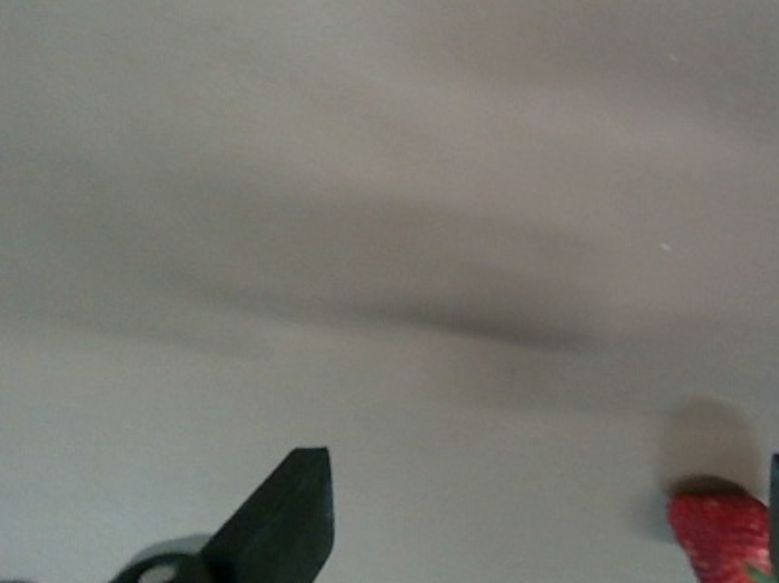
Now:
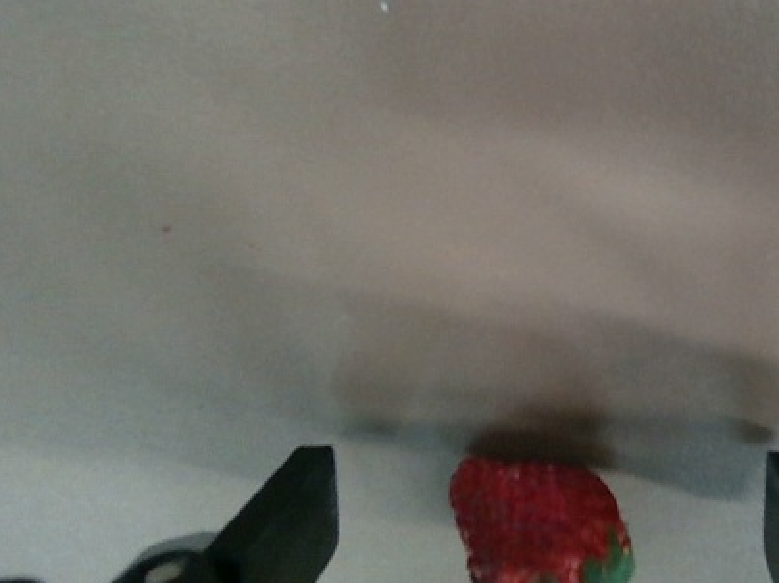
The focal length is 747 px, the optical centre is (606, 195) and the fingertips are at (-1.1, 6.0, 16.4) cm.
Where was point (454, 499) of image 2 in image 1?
[674, 521]
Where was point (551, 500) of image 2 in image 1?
[744, 517]
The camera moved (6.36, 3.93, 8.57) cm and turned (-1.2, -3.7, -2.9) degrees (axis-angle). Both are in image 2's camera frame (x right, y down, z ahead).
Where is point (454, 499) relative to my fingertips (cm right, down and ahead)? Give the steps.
Match in image 1: (674, 521)
Lens distortion: small
With the camera's turn undone = (674, 521) rotated by (1.2, 3.7, 2.9) degrees = (706, 509)
Shift in x = 706 - 454 = 252 px
Pixels from centre = 706 - 606 = 100 px
Depth = (focal length * move right - pixels from centre * move ahead) / shift = (747 * 6.36 - 100 * 8.57) / 252 = (4750.92 - 857) / 252 = 3893.92 / 252 = 15.5 cm
Right of the camera = (x - centre x) * depth / focal length = (454 - 606) * 15.5 / 747 = -3.2 cm
Down from the camera = (y - centre y) * depth / focal length = (499 - 195) * 15.5 / 747 = 6.3 cm
Offset = (right, down, depth) - fingertips = (-3.2, 6.3, 15.5) - (-1.1, 6.0, 16.4) = (-2.1, 0.3, -0.9) cm
Between the fingers? maybe
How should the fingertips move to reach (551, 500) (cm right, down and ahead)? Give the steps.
Match in image 1: (744, 517)
Lens distortion: small
With the camera's turn undone = (744, 517) rotated by (1.2, 3.7, 2.9) degrees = (777, 511)
Shift in x = 777 - 551 = 226 px
Pixels from centre = 777 - 606 = 171 px
Depth = (focal length * move right - pixels from centre * move ahead) / shift = (747 * 6.36 - 171 * 8.57) / 226 = (4750.92 - 1465.47) / 226 = 3285.45 / 226 = 14.5 cm
Right of the camera = (x - centre x) * depth / focal length = (551 - 606) * 14.5 / 747 = -1.1 cm
Down from the camera = (y - centre y) * depth / focal length = (500 - 195) * 14.5 / 747 = 5.9 cm
Offset = (right, down, depth) - fingertips = (-1.1, 5.9, 14.5) - (-1.1, 6.0, 16.4) = (0.0, -0.1, -1.9) cm
Between the fingers? yes
